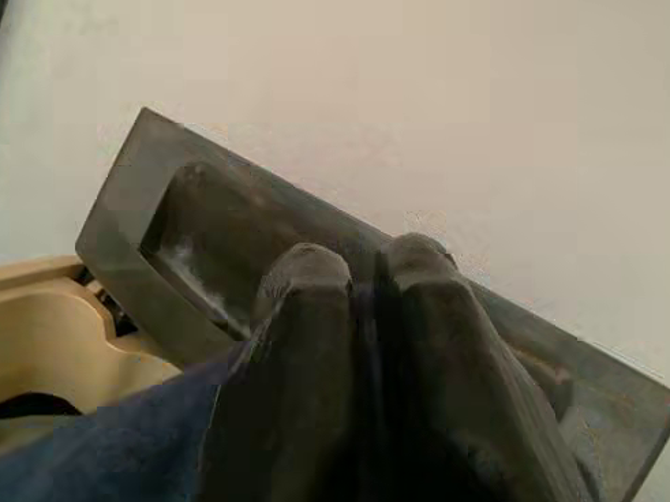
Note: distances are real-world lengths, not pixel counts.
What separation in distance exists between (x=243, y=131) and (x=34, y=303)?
23.5 centimetres

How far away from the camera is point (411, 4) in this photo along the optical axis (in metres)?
0.457

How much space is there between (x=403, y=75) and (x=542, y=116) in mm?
118

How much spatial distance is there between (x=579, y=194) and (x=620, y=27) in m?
0.125

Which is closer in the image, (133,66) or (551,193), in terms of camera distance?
(551,193)

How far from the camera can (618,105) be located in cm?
41.5

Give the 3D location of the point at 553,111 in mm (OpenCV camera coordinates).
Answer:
(170, -109, 432)

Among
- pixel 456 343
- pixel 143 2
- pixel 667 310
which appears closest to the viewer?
pixel 456 343

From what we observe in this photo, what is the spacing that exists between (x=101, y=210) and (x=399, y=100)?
10.34 inches

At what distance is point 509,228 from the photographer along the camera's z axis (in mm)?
453

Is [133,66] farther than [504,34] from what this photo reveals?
Yes

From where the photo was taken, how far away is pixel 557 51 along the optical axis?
0.425m

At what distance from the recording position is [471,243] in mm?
467

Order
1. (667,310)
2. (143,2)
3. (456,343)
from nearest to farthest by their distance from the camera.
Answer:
(456,343) → (667,310) → (143,2)

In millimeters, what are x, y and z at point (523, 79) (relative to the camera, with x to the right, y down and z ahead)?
(149, -136, 436)

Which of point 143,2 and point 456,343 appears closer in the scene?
point 456,343

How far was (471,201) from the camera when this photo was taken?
0.462 m

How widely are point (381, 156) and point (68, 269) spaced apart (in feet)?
0.911

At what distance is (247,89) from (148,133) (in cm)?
12.1

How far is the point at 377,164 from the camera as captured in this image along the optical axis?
484mm

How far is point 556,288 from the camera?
0.444 metres

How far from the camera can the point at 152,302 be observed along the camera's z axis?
1.390 ft

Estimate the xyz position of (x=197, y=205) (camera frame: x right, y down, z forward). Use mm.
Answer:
(-107, -36, 424)
